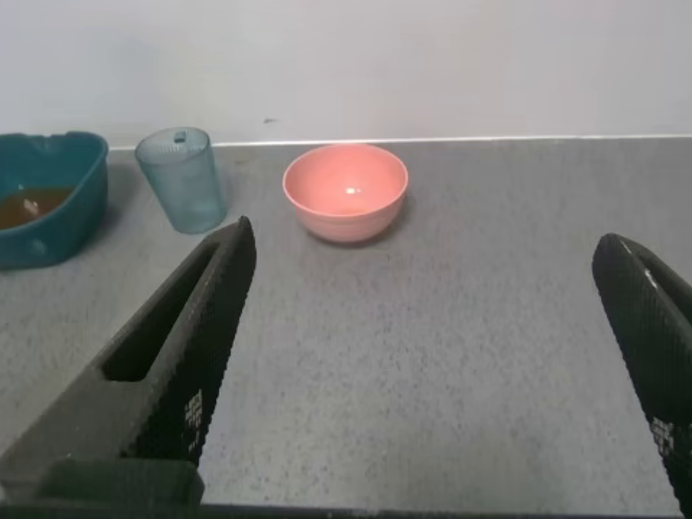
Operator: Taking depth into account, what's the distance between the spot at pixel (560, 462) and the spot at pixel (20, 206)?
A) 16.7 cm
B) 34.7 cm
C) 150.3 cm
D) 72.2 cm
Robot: D)
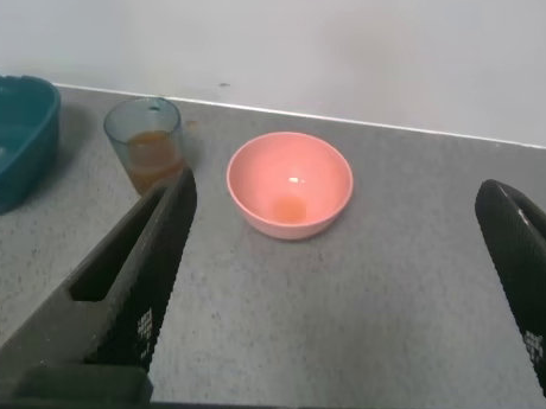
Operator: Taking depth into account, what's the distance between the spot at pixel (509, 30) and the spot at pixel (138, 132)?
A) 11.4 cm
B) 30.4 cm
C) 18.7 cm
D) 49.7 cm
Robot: D)
